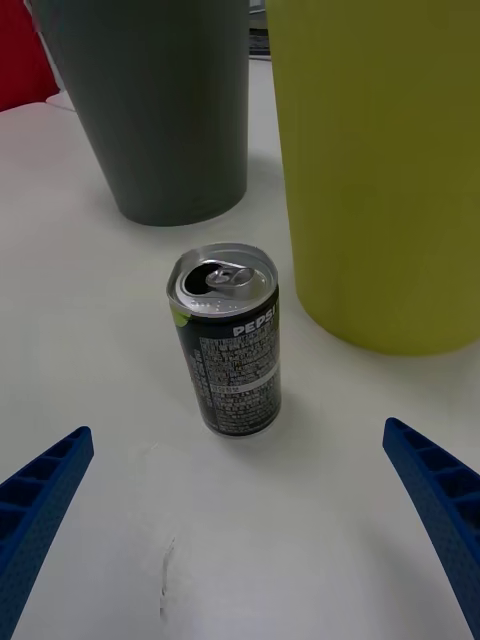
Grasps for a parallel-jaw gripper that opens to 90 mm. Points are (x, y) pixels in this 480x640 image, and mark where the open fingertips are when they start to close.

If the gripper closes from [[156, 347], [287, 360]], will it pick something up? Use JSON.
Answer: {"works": true}

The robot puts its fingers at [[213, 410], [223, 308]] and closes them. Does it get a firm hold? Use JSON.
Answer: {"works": false, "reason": "finger_hits_object"}

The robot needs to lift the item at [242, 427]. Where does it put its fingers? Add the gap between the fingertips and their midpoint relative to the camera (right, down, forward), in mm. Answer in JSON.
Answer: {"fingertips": [[149, 329], [294, 362]], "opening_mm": 76, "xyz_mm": [-9, 11, 190]}

